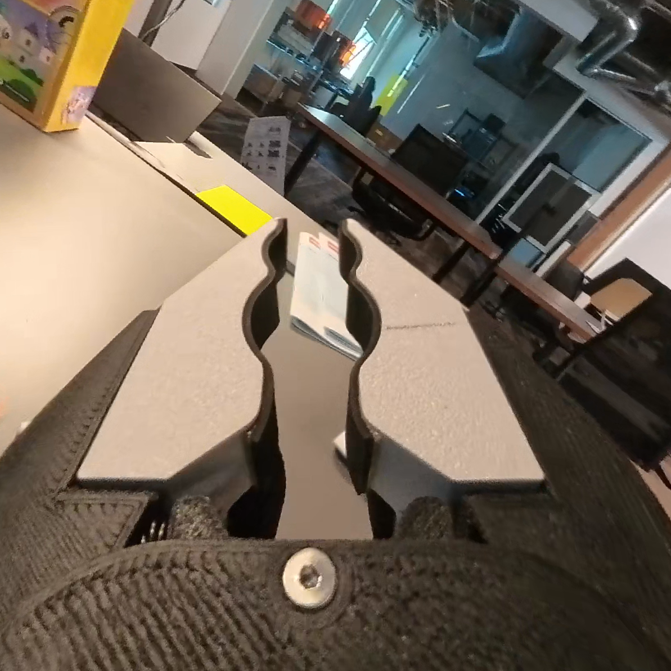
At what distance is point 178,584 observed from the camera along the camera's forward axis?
54 millimetres

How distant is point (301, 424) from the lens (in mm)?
251

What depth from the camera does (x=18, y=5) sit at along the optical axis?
0.26m

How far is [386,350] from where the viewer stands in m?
0.09

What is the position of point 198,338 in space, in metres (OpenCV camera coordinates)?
(-0.027, 0.000, 0.089)

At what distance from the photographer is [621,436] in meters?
1.92

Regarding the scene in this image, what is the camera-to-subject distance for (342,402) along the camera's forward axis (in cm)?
29.0

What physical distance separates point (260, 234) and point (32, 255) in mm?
163

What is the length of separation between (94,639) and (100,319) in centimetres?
19.0

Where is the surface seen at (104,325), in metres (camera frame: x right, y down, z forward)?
(-0.111, -0.006, 0.212)

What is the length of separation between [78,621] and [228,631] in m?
0.02

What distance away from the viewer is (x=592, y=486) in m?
0.07

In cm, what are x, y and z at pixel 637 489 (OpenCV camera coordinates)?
(4.1, 2.0, 6.9)

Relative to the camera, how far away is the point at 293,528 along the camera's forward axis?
0.20 metres

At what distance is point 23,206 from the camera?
23.5 cm
